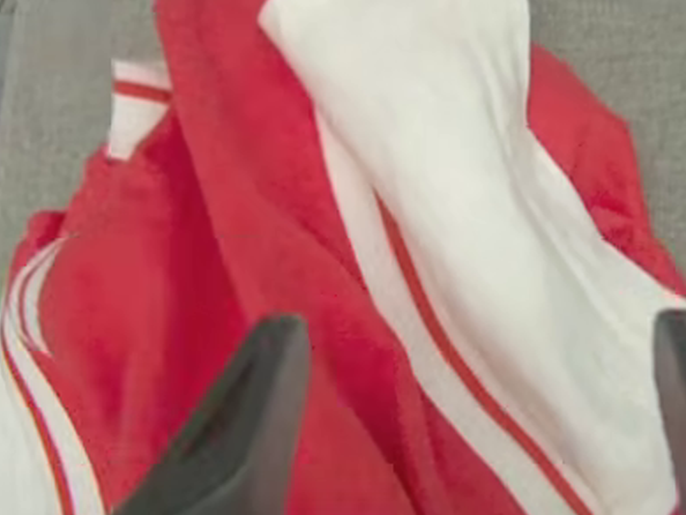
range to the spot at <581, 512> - 13.3 cm.
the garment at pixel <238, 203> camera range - 14.2 cm.
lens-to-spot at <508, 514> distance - 13.0 cm.
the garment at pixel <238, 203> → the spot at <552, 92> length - 6.8 cm.
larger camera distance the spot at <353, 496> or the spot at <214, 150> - The spot at <214, 150>.
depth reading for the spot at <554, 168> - 16.1 cm.
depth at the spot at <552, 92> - 16.8 cm.
